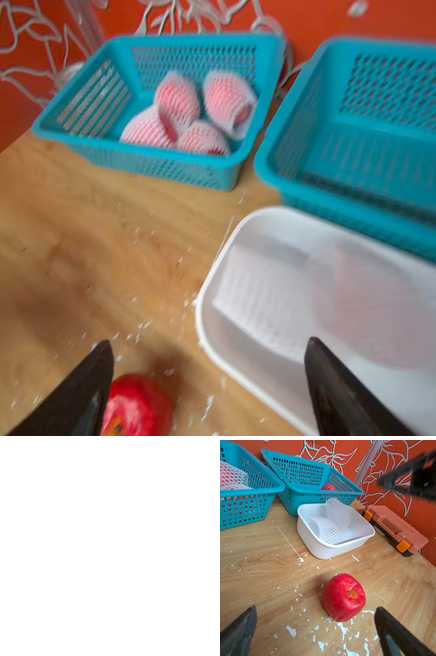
the apple at pixel (343,597) left or right of hand: right
forward distance from the jaw tips along the approach axis to the apple at pixel (343,597): 3.0 inches
